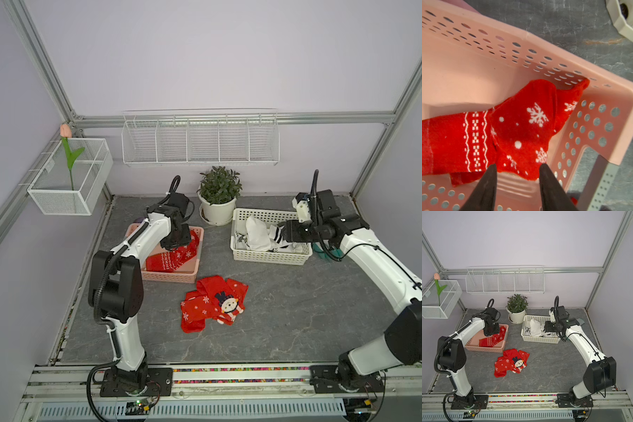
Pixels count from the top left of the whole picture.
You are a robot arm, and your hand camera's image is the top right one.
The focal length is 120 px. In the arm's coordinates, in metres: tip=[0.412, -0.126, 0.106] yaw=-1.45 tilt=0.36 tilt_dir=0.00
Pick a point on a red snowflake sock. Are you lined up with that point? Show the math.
Red snowflake sock: pixel (510, 131)
Spot straight below the gripper: (514, 151)
Gap right in the image ≈ -0.005 m
Gap up in the image ≈ 0.020 m
Image right, in the arm's axes = (cos(yaw), sin(yaw)) = (cos(-1.45), sin(-1.45)) = (0.121, -0.993)
Image up, in the arm's axes = (-sin(yaw), cos(yaw)) = (0.993, 0.121)
Move = gap right × image right + gap up × image up = -0.005 × (0.121, -0.993) + 0.020 × (0.993, 0.121) = (0.019, 0.007) m
Target = tip + move = (0.412, -0.126) + (0.019, 0.007) = (0.431, -0.119) m
Distance to move = √(0.019² + 0.007²) = 0.02025 m
Lined up (within 0.02 m)? 0.02025 ≥ 0.02, so no
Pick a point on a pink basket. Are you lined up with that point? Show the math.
Pink basket: pixel (630, 117)
Spot straight below the gripper: (514, 151)
Gap right in the image ≈ 0.097 m
Gap up in the image ≈ 0.040 m
Image right, in the arm's axes = (cos(yaw), sin(yaw)) = (cos(-1.45), sin(-1.45)) = (0.121, -0.993)
Image up, in the arm's axes = (-sin(yaw), cos(yaw)) = (0.993, 0.121)
Move = gap right × image right + gap up × image up = 0.097 × (0.121, -0.993) + 0.040 × (0.993, 0.121) = (0.051, -0.091) m
Target = tip + move = (0.412, -0.126) + (0.051, -0.091) = (0.463, -0.217) m
Distance to move = √(0.051² + (-0.091)²) = 0.104 m
Lined up (within 0.02 m)? 0.104 ≥ 0.02, so no
